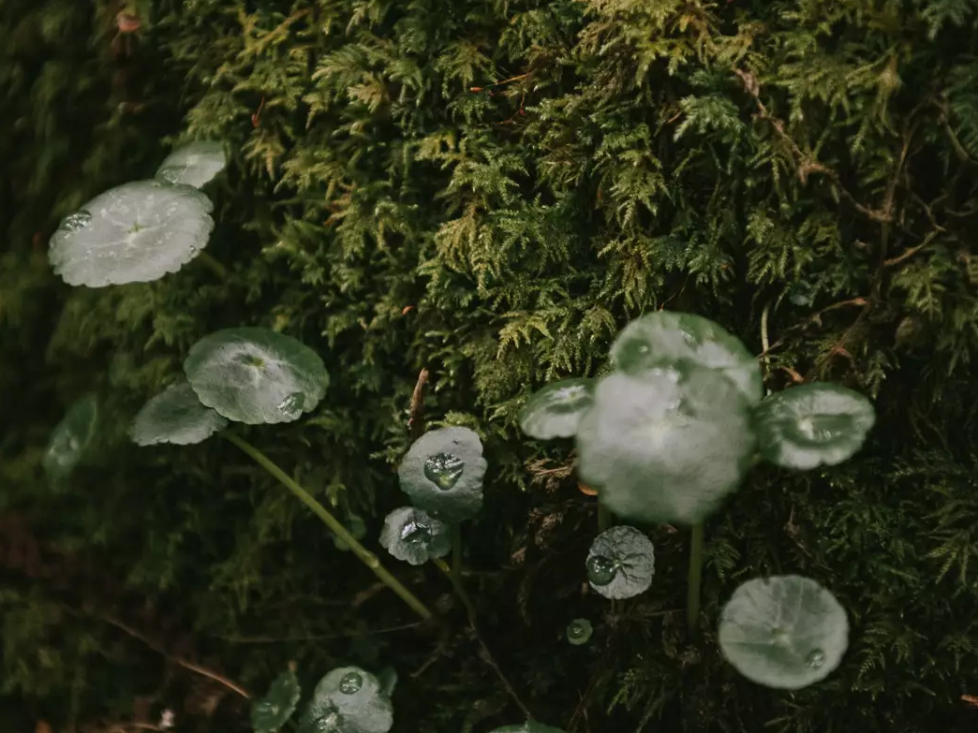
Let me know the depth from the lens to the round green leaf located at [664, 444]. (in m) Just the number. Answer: 0.152
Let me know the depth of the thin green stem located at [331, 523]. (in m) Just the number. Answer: 0.181
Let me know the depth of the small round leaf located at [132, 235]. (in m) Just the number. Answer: 0.179
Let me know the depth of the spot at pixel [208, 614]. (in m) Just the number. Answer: 0.200
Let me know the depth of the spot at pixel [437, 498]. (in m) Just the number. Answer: 0.175
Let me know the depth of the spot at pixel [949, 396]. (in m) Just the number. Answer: 0.170
